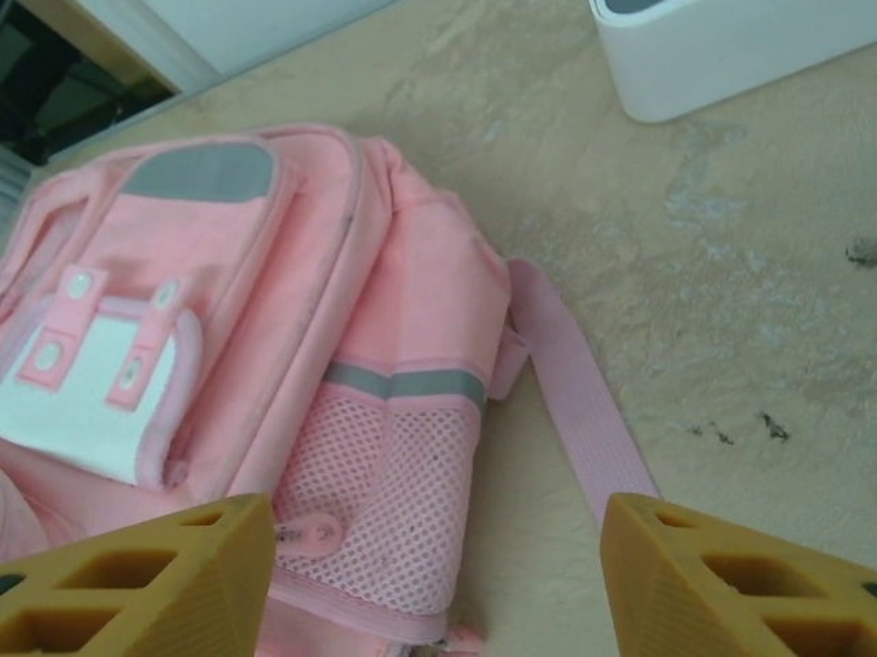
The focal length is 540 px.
The fingertips would draw even with the long pink strap @ (x=569, y=390) after a forward move of 12.3 cm.
Seen from the wrist camera, the long pink strap @ (x=569, y=390) is offset from the fingertips by 5.3 cm to the right.
